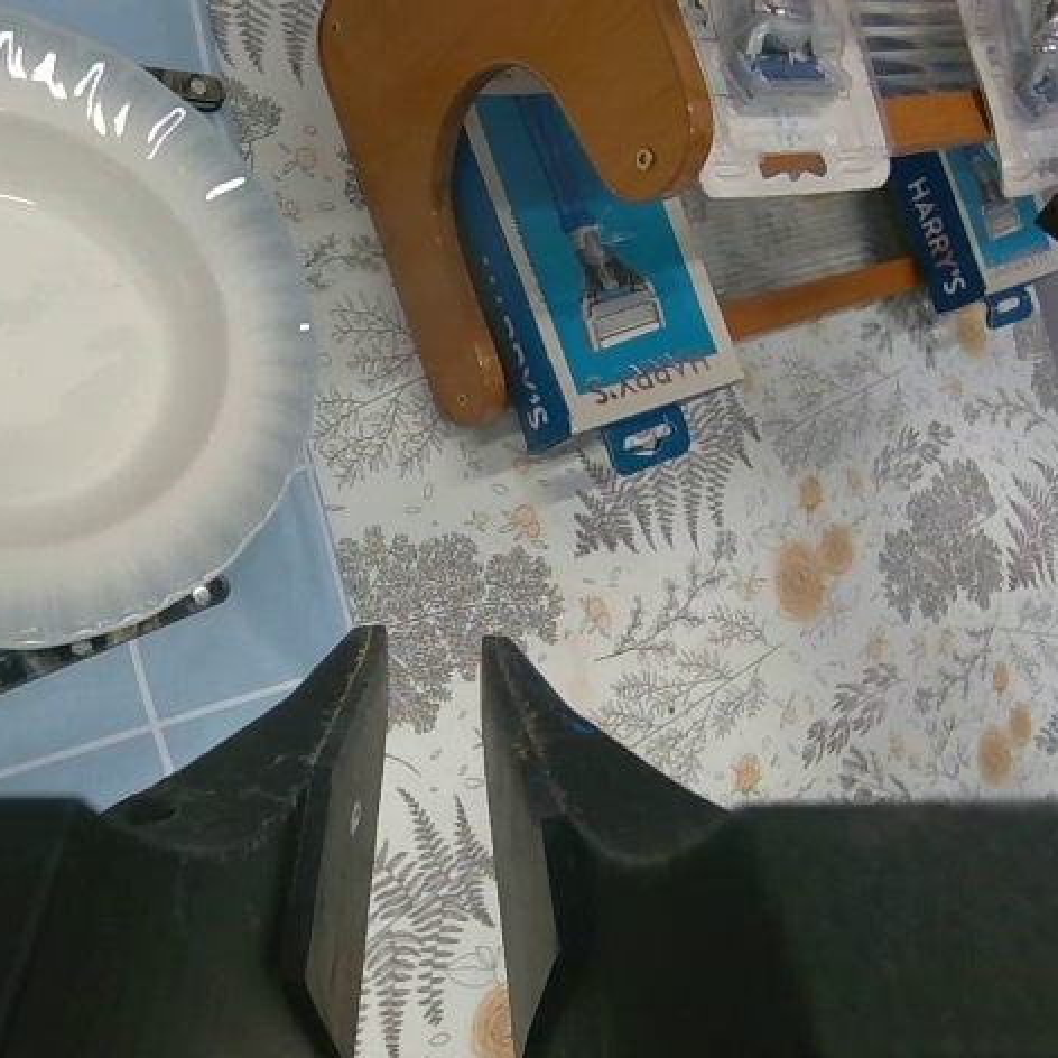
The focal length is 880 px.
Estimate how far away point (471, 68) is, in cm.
31.3
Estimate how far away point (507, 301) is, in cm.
36.1
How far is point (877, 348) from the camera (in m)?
0.575
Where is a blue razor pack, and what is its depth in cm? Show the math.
Pixel: (595, 290)
Opposite edges: (531, 93), (652, 464)
Apparent size = sqrt((652 - 531)^2 + (464 - 93)^2) = 390 px
Physical size ≈ 17.1 cm
Depth = focal length * physical size / apparent size = 880 * 17.1 / 390 = 38.6 cm
